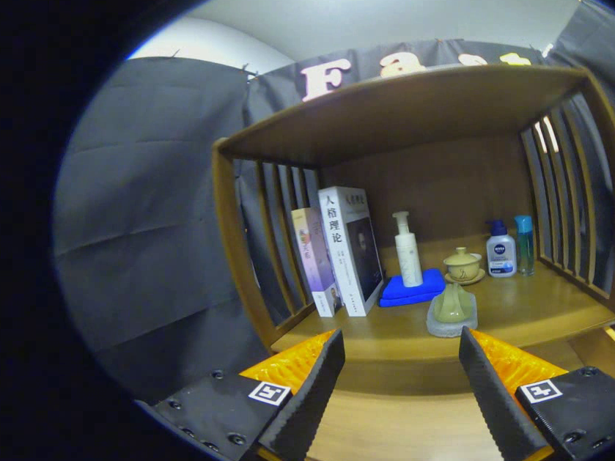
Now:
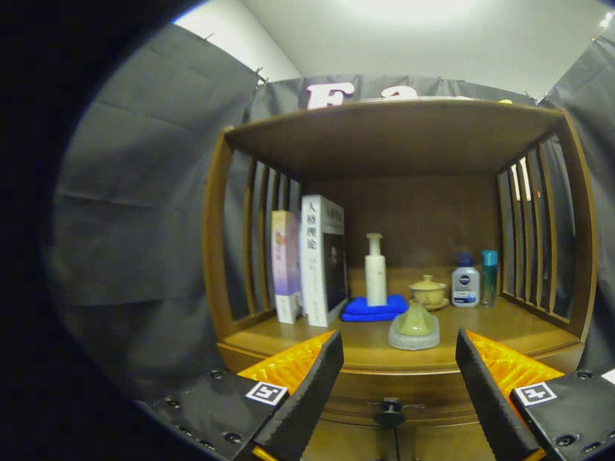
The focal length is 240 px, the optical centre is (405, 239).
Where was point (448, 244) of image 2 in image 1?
[479, 209]
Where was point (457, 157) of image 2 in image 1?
[473, 122]
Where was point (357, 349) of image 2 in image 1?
[395, 340]
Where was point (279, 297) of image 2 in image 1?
[315, 293]
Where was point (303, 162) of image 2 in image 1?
[312, 153]
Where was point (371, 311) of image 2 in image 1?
[408, 294]
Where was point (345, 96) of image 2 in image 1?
[343, 72]
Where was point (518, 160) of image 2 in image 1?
[541, 118]
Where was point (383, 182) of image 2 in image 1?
[400, 156]
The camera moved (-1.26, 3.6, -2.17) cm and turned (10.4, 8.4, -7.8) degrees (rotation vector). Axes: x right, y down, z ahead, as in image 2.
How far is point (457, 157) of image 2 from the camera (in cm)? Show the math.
Same point in image 1: (473, 122)
Lens distortion: too large to triangulate
Estimated depth ~ 47.9 cm
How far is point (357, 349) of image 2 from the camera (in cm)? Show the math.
Same point in image 1: (395, 340)
Lens distortion: too large to triangulate
Estimated depth ~ 30.3 cm
